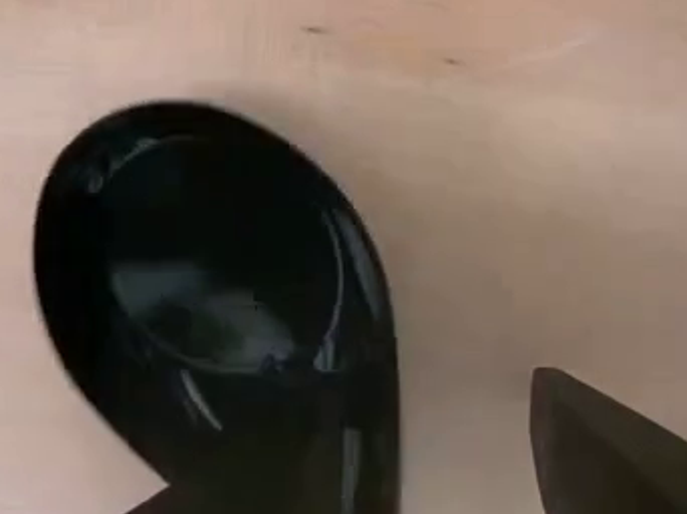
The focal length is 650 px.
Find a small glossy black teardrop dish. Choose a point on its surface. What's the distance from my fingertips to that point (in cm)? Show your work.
Where the fingertips would meet: pixel (443, 397), depth ≈ 10.9 cm
Small glossy black teardrop dish: pixel (213, 294), depth ≈ 10.4 cm
Ahead = object depth - fingertip depth = 10.4 - 10.9 = -0.5 cm
Right of the fingertips ≈ -3.7 cm
Down from the fingertips ≈ -1.7 cm
Total distance = sqrt(ahead^2 + right^2 + down^2) = sqrt((-0.5)^2 + (-3.7)^2 + (-1.7)^2) = 4.1 cm
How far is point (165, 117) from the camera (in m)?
0.098
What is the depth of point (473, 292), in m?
0.107
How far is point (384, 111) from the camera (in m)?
0.098
